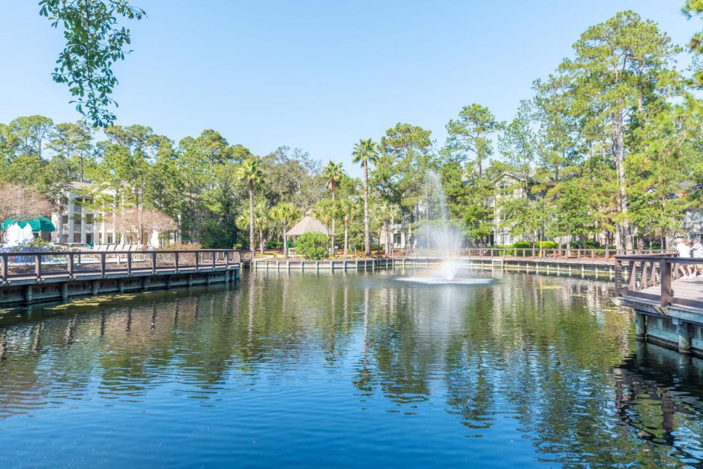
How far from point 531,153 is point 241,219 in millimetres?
40400

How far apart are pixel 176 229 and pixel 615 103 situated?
5464cm

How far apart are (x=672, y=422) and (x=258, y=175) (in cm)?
6104

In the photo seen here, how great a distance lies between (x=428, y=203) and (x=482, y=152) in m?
10.0

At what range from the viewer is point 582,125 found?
51.9 metres

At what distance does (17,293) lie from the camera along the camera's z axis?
2180 cm

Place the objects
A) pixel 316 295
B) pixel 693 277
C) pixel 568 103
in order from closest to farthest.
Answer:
pixel 693 277, pixel 316 295, pixel 568 103

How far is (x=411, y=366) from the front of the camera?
470 inches

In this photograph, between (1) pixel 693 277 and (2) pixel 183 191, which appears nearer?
(1) pixel 693 277

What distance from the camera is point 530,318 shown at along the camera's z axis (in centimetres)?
1917

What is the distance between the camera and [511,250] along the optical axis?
55531mm

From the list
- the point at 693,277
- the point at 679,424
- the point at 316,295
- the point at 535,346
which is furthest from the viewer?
the point at 316,295

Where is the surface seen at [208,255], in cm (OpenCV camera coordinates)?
(-1192, 178, 3891)

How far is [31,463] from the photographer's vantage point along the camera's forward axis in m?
6.64

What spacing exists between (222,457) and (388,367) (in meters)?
5.73

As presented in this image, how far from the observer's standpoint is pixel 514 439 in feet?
24.7

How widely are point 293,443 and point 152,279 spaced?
86.3 ft

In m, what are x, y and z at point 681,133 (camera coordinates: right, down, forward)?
(11.34, -3.49, 16.03)

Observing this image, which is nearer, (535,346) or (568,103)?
(535,346)

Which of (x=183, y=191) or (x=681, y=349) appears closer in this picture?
(x=681, y=349)

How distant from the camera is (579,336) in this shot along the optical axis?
50.7ft

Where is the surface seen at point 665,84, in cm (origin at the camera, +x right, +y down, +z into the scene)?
(2446, -1173, 3641)

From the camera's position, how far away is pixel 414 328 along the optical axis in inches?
673
